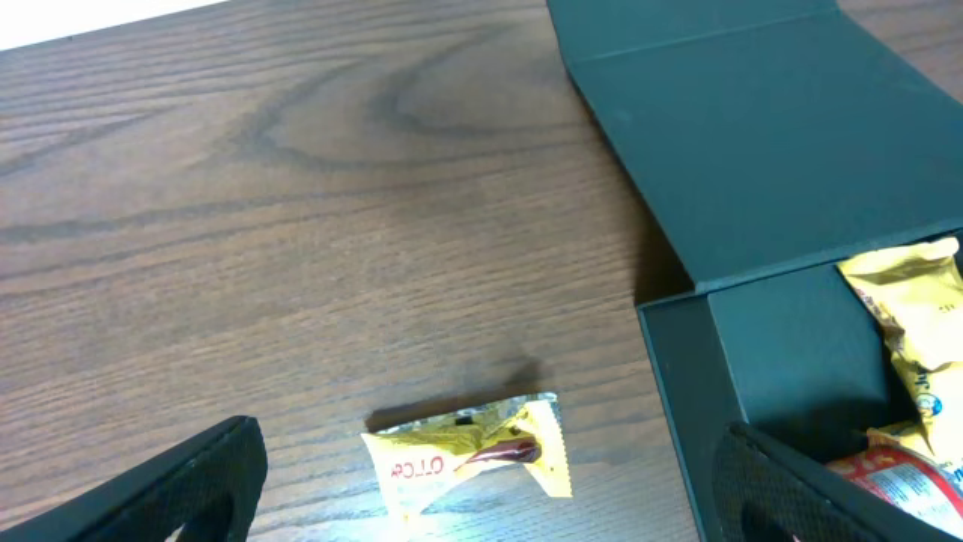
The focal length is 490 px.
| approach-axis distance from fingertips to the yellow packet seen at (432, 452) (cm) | 11.4 |
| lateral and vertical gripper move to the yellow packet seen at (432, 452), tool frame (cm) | left: 2.6, then down: 12.2 |
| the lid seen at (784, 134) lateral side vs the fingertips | right |
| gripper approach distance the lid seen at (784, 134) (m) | 0.208 |
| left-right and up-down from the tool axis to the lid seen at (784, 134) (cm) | right: 16.9, then up: 2.2 |
